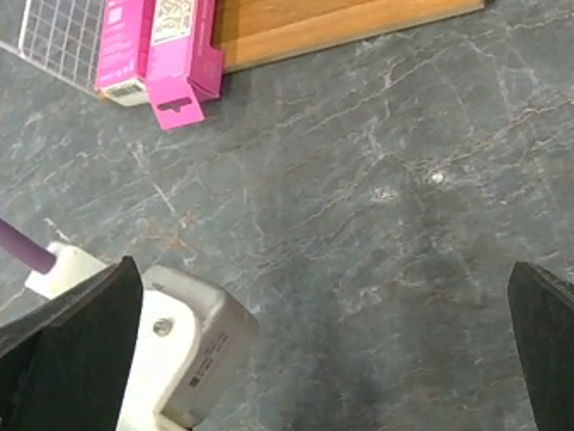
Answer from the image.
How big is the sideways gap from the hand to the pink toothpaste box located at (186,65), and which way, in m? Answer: Left: 0.086 metres.
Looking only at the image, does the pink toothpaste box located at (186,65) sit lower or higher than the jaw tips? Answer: Higher.
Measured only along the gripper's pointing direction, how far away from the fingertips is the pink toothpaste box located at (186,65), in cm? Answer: Roughly 24.2 centimetres.
